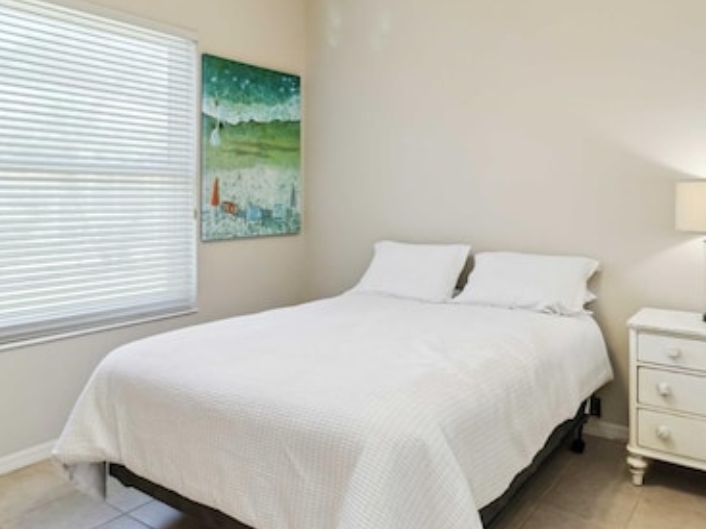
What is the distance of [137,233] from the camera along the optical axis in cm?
339

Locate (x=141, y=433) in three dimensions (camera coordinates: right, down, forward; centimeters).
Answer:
(-72, 57, 212)

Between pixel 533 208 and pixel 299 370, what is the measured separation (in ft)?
6.25

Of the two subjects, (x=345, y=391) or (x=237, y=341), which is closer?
(x=345, y=391)

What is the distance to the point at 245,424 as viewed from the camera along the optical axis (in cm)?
183

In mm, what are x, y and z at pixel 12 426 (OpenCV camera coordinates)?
(-1599, 748, 2942)

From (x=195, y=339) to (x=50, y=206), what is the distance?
1183 millimetres

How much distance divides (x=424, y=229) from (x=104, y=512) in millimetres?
2298

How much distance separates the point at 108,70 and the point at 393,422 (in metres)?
2.55

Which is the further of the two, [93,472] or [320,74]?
[320,74]

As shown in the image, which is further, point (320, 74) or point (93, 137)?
point (320, 74)

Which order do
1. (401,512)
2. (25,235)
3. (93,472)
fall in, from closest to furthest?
(401,512)
(93,472)
(25,235)

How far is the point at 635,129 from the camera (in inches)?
116

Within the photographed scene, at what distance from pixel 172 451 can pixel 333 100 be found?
9.32ft

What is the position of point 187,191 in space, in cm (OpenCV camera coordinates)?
(-100, -46, 362)

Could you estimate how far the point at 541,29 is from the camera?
319cm

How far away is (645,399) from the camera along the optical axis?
2.56 meters

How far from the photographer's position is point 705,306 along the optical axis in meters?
2.80

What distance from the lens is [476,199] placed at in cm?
355

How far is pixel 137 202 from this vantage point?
3368 millimetres

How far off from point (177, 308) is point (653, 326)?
2614 mm

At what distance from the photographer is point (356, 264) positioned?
4.18m

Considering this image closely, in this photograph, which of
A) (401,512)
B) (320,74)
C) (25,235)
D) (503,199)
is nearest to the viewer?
(401,512)
